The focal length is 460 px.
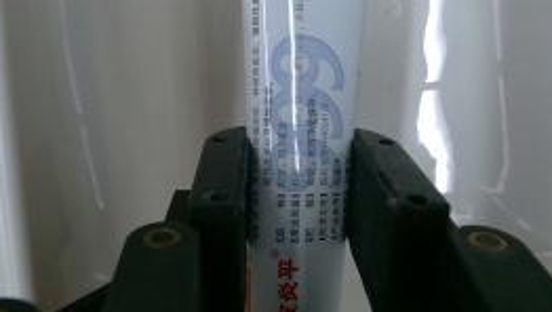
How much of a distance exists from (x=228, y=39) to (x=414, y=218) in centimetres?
13.1

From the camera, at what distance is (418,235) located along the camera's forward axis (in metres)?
0.08

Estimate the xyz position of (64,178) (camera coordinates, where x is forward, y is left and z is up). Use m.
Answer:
(0.189, 0.089, -0.009)

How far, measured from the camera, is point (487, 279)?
65 millimetres

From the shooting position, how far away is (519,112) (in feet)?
0.63

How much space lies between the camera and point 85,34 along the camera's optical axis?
180 millimetres

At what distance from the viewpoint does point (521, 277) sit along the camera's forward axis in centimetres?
6.6

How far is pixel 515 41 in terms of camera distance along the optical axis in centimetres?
18.7

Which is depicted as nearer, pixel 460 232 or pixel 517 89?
pixel 460 232

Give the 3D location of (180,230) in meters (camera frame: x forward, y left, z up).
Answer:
(0.074, 0.016, -0.012)

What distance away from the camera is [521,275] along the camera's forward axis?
0.07 meters

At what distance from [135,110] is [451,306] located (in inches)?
5.79

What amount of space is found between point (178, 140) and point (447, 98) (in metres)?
0.11

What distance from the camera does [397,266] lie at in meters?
0.08

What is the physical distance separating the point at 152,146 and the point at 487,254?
0.475 feet

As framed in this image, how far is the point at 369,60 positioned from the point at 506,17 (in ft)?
0.19

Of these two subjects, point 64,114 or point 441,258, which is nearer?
point 441,258

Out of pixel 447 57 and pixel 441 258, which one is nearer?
pixel 441 258

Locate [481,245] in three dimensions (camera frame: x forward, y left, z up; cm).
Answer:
(7.3, -3.1, -1.4)

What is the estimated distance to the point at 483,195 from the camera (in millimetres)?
197

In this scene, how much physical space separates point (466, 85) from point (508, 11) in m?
0.03
